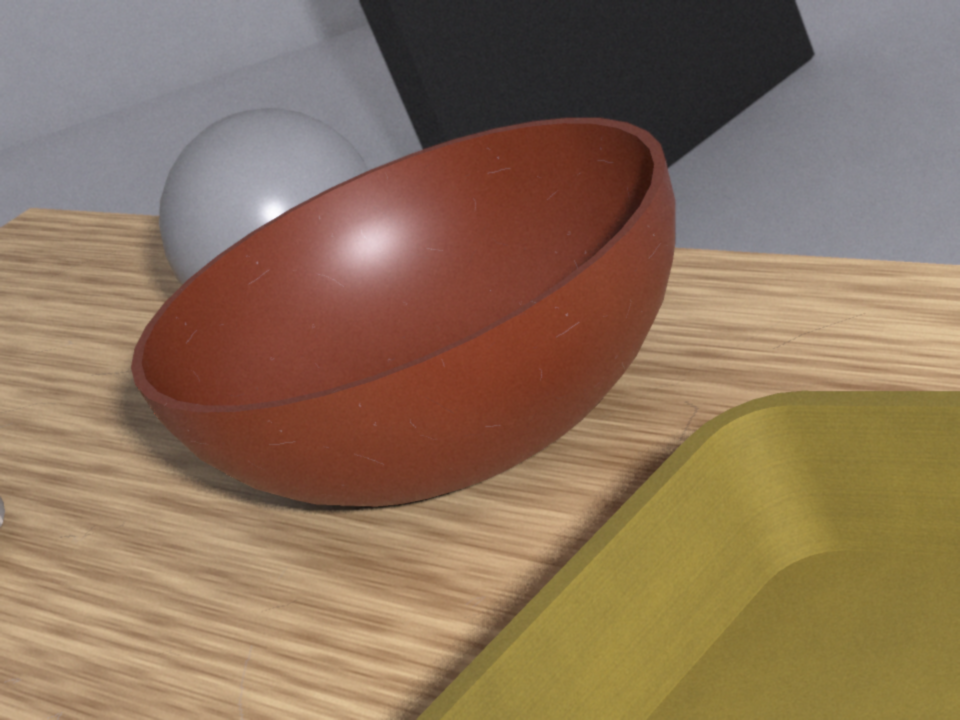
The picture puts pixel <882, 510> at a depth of 56.3cm.
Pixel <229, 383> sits 72.7cm from the camera.
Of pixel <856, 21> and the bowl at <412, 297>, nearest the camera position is the bowl at <412, 297>.
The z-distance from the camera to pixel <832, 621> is 55.4cm.
